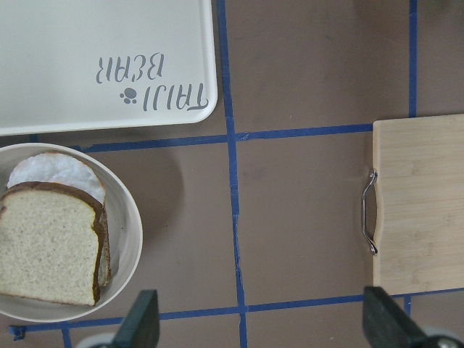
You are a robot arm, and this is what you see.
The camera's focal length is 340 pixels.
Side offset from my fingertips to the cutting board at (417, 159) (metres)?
right by 0.224 m
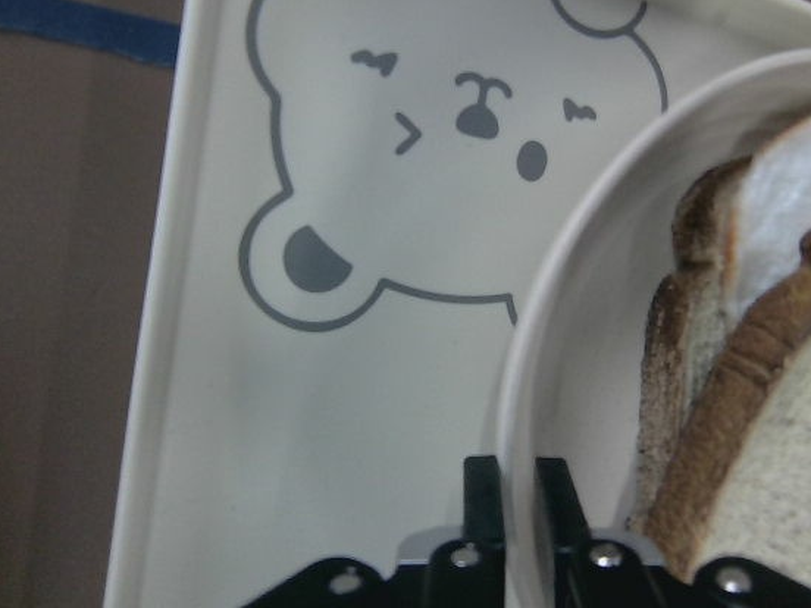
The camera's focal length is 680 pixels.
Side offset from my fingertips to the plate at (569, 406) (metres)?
right by 0.016 m
